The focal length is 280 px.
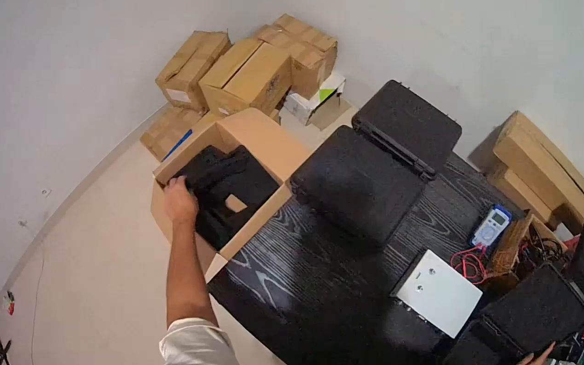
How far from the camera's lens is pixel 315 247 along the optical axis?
2.256ft

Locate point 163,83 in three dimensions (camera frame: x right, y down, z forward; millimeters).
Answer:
(-689, -509, 1316)

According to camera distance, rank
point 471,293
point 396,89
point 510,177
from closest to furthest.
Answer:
point 471,293 < point 396,89 < point 510,177

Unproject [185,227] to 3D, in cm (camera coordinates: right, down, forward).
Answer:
(-22.6, 9.5, 56.3)

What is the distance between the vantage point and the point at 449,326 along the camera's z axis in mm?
542

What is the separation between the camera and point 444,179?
0.73 metres

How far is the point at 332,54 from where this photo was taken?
1451mm

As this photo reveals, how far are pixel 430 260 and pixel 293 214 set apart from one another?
14.39 inches

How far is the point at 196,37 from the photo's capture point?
146.5 cm

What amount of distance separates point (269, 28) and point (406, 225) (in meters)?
1.33

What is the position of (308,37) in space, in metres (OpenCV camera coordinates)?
(0.075, -0.766, 1.359)

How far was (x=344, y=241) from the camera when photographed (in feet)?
2.15

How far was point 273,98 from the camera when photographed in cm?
140.1

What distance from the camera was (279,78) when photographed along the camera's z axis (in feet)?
4.42

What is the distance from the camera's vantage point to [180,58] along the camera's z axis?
1.37 meters

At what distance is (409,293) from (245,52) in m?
1.30

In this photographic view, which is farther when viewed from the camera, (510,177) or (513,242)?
(510,177)

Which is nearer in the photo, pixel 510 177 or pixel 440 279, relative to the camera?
pixel 440 279

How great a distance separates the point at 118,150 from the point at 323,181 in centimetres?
144.0

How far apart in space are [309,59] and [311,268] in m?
1.06

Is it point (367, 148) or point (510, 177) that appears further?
point (510, 177)

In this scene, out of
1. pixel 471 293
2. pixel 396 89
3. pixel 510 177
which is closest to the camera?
pixel 471 293

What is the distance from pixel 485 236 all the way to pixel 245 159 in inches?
29.01
